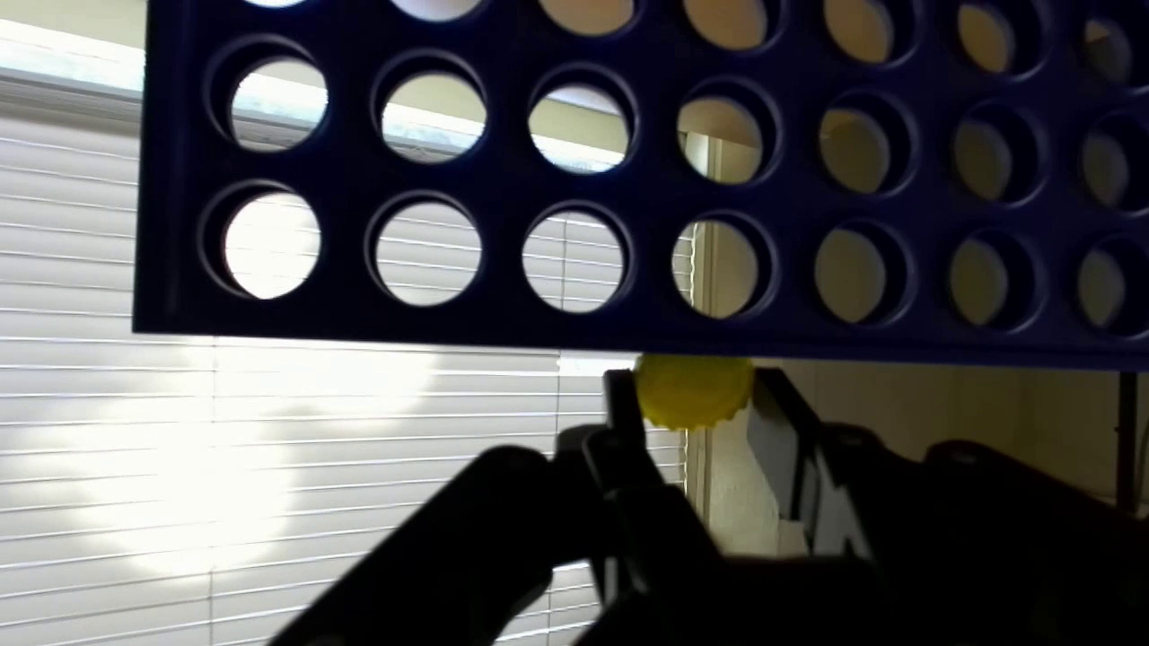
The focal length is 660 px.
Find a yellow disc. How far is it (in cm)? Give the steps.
Position in the image: (692, 388)
Edges: (692, 429), (694, 356)
Size in pixels = sqrt((694 - 692)^2 + (429 - 356)^2) = 73 px
Real size: about 1.8 cm
Distance from the camera = focal length * real size / size in pixels = 660 * 1.8 / 73 = 16.3 cm
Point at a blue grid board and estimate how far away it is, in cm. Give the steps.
Position in the image: (656, 65)
Edges: (140, 184), (1083, 184)
Size in pixels = 1083 - 140 = 943 px
Real size: about 22.9 cm
Distance from the camera = focal length * real size / size in pixels = 660 * 22.9 / 943 = 16.0 cm
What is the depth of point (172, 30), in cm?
14.4
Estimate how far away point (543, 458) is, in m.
0.12
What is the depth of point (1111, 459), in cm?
98.3
